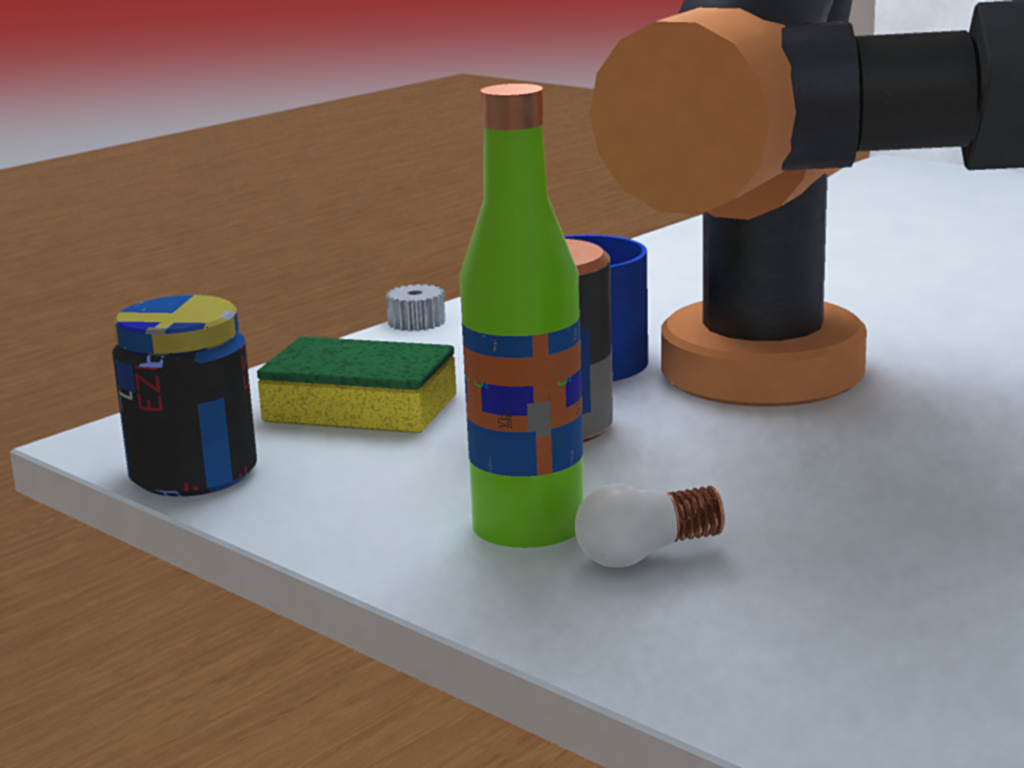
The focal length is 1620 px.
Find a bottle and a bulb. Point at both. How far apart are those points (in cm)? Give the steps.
Bottle: at (521, 339), depth: about 79.9 cm
Bulb: at (644, 521), depth: about 79.3 cm
Difference in the image plane: about 10.7 cm
Depth difference = 79.9 - 79.3 = 0.6 cm
Total distance = sqrt(difference in the image plane^2 + depth difference^2) = sqrt(10.7^2 + 0.6^2) = 10.7 cm
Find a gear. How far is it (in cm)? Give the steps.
Pixel: (415, 307)
Edges: (387, 309), (444, 305)
Size in the image = sqrt((444 - 387)^2 + (309 - 305)^2) = 57 px
Actual size: about 4.2 cm
Distance from the camera = focal length * actual size / size in the image = 1620 * 4.2 / 57 = 119.4 cm
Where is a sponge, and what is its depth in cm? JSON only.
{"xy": [357, 384], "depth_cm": 99.2}
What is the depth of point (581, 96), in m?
6.580
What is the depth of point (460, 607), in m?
0.779
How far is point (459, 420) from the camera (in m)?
1.011
